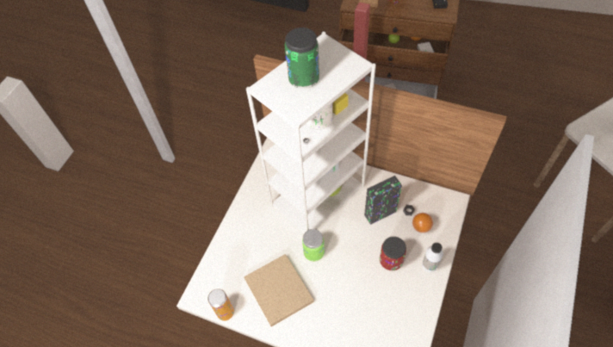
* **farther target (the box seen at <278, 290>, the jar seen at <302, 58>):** the box
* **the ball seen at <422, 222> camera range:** 1.57 m
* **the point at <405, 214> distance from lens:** 1.65 m
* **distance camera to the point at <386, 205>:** 1.58 m
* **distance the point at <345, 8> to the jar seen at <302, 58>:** 1.66 m
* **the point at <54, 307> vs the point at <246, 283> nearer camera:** the point at <246, 283>
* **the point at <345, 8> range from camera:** 2.66 m
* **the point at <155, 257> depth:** 2.53 m
